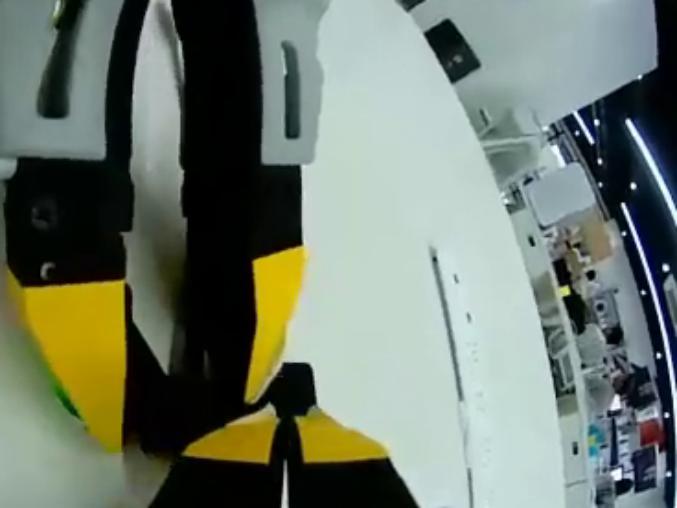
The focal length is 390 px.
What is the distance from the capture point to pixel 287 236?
9.8 cm

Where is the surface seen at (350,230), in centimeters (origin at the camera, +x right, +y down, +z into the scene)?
(0.7, -1.3, 21.5)

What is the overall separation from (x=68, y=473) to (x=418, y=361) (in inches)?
7.81

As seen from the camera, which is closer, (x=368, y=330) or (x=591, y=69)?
(x=368, y=330)

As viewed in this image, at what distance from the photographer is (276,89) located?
0.087m

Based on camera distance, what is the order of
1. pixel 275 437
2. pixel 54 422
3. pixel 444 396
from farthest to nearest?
pixel 444 396 > pixel 275 437 > pixel 54 422

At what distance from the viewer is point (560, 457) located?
0.624m

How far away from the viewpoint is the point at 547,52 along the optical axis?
2.180 m

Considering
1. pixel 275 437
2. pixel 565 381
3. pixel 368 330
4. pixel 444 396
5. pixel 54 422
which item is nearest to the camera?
pixel 54 422

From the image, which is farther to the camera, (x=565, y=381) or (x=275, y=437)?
(x=565, y=381)

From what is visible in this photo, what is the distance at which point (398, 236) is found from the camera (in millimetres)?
268

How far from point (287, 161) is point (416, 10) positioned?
114.79 inches

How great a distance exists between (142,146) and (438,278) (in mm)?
245

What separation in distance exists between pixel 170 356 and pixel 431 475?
175mm

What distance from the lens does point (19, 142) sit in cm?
4.2

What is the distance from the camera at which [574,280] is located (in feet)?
6.955

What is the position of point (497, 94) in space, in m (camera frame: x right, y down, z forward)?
(1.145, -1.066, 2.372)

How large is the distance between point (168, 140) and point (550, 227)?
2.295m

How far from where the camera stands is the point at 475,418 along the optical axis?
27.2 cm

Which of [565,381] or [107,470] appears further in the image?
[565,381]

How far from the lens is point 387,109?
366mm

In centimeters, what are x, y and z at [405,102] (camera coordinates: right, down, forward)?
(8.7, -18.3, 44.3)

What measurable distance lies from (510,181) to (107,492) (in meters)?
2.384
